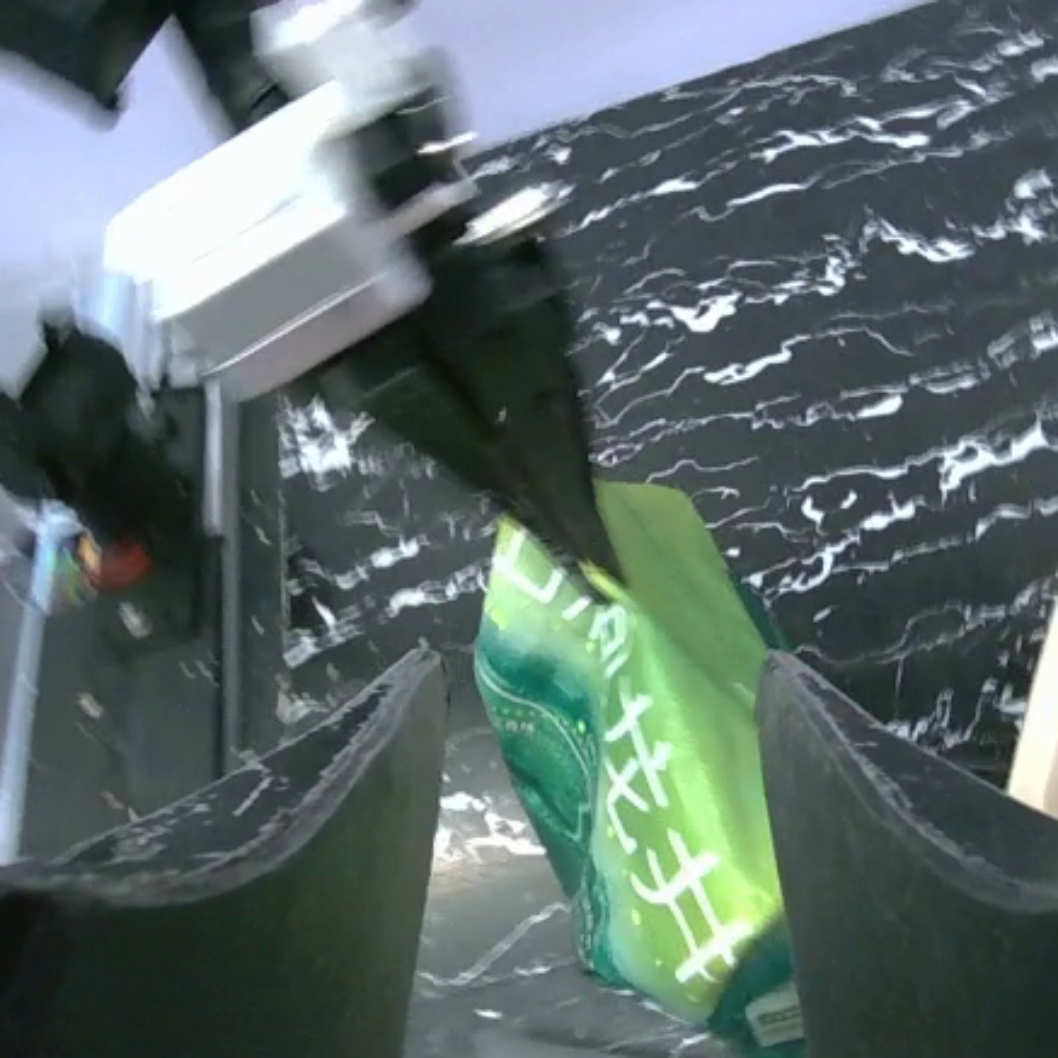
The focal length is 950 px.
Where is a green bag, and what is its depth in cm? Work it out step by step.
Position in the image: (616, 693)
Endpoints: (617, 484), (646, 997)
Size in pixels = sqrt((646 - 617)^2 + (997 - 484)^2) = 514 px
True size ≈ 16.0 cm
Depth = focal length * true size / size in pixels = 950 * 16.0 / 514 = 29.6 cm
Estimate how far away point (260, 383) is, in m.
0.176
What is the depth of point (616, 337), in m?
0.603
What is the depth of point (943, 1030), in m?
0.069
